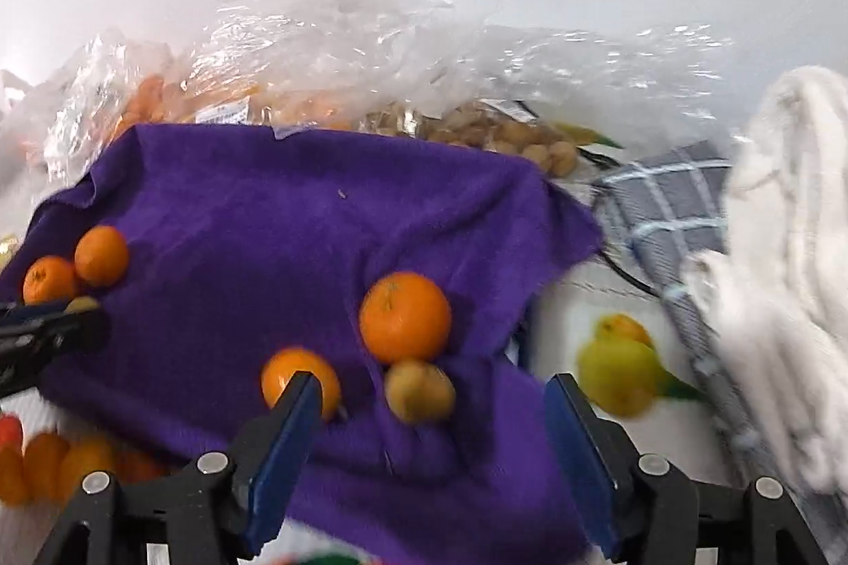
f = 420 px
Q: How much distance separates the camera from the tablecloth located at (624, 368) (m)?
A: 0.200
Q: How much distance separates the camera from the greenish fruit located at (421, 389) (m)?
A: 0.162
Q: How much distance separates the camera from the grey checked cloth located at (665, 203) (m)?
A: 0.228
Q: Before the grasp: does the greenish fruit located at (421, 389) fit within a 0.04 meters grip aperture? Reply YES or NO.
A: YES
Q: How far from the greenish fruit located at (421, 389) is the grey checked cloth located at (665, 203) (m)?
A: 0.183
